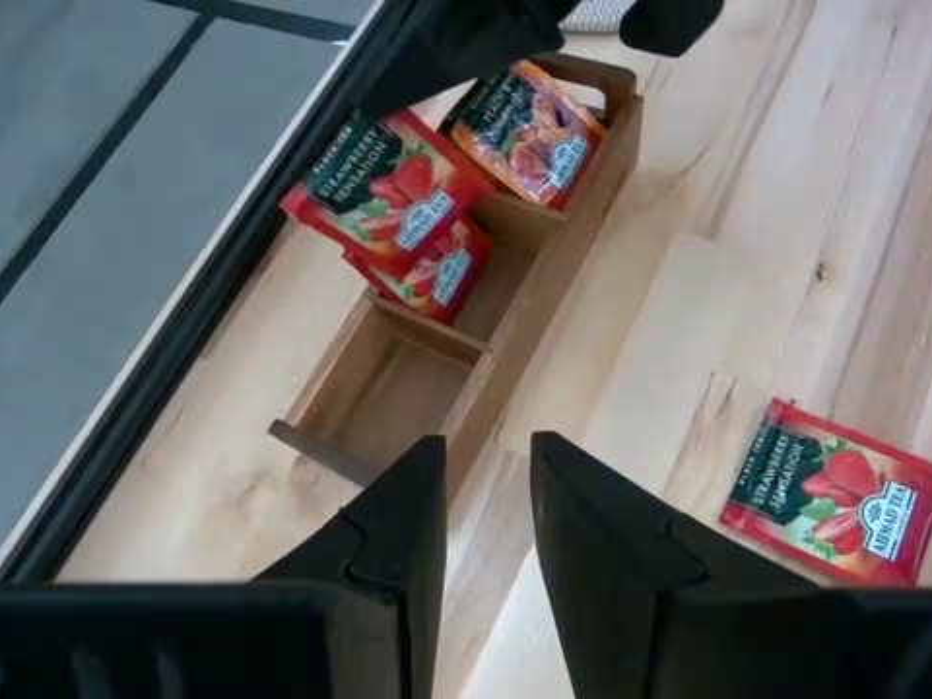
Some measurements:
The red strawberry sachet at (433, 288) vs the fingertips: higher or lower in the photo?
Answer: higher
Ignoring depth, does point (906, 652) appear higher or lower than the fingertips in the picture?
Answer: lower
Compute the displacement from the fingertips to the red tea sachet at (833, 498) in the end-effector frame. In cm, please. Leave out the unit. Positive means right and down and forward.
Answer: (+16.2, +9.5, +13.7)
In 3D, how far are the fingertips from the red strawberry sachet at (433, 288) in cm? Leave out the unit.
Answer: 22.1
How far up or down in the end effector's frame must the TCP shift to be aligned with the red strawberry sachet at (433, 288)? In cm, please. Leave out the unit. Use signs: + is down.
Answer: +2.3
